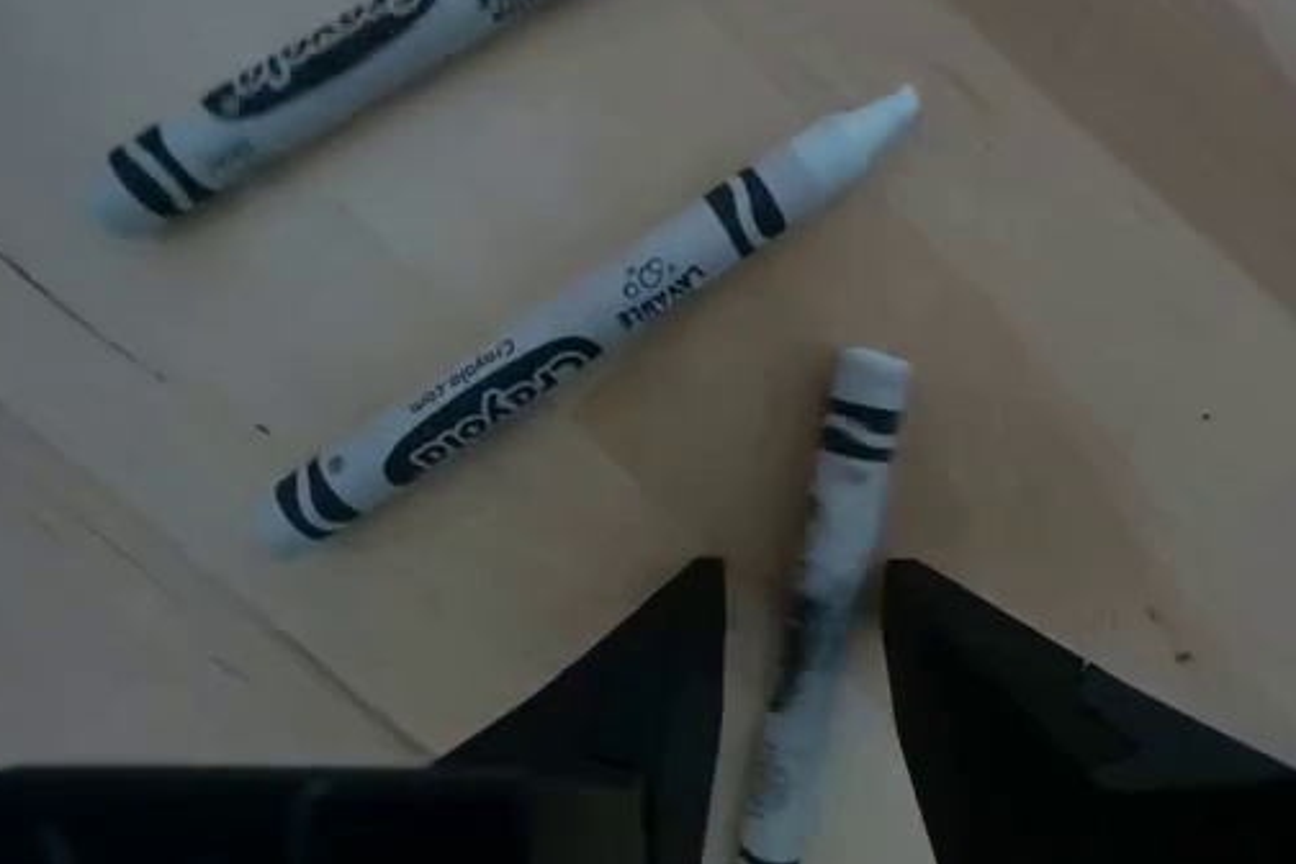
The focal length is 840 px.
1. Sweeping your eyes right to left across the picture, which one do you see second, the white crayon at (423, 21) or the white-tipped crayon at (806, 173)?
the white crayon
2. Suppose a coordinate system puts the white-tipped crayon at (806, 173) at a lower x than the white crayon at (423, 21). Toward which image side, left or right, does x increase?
left
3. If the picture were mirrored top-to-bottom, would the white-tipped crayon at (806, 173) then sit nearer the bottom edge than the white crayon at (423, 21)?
no
